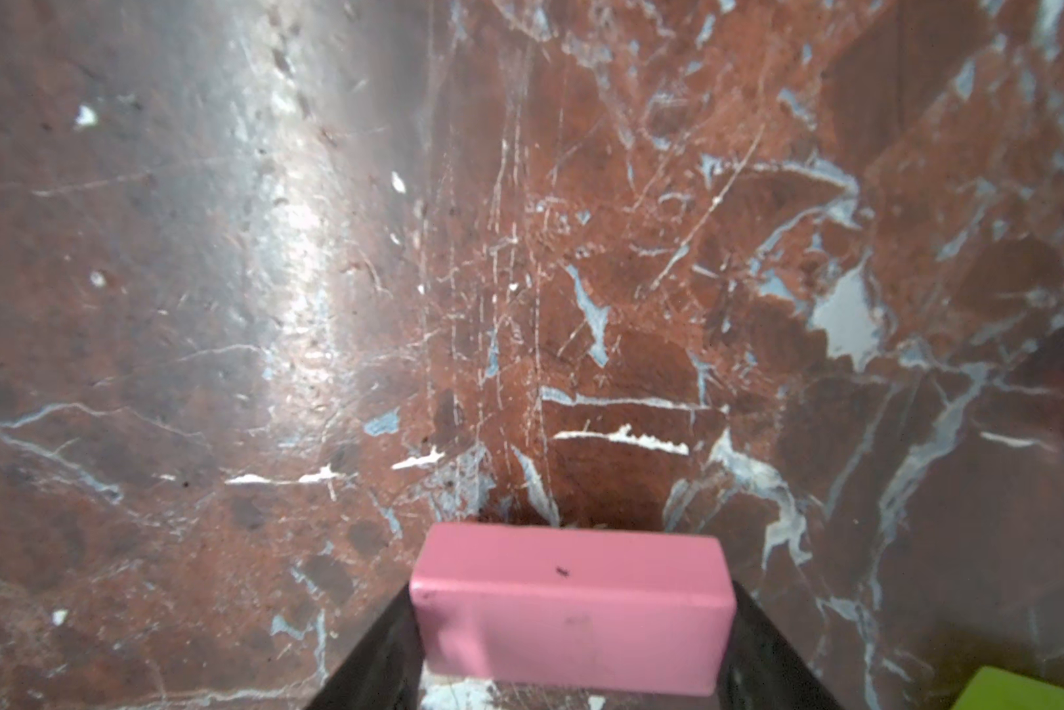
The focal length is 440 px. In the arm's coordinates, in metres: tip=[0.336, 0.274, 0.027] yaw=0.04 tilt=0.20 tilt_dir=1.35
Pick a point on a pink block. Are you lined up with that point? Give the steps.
Pink block: pixel (573, 607)
Going straight down, the gripper lands at: (570, 597)
Error right in the picture ≈ -0.001 m
Error up in the picture ≈ 0.010 m (measured parallel to the ground, though from here the point appears below the landing spot)
Picture right, in the arm's axes = (cos(yaw), sin(yaw)) = (cos(0.04), sin(0.04)) = (0.999, 0.040)
Picture up, in the arm's axes = (-sin(yaw), cos(yaw)) = (-0.040, 0.999)
Move = error right * picture right + error up * picture up = -0.001 * (0.999, 0.040) + 0.010 * (-0.040, 0.999) = (-0.001, 0.010) m
Target = tip + move = (0.336, 0.274) + (-0.001, 0.010) = (0.335, 0.284) m
Distance to move = sqrt((-0.001)^2 + 0.010^2) = 0.010 m
Lined up (within 0.02 m)? 0.010 < 0.02, so yes
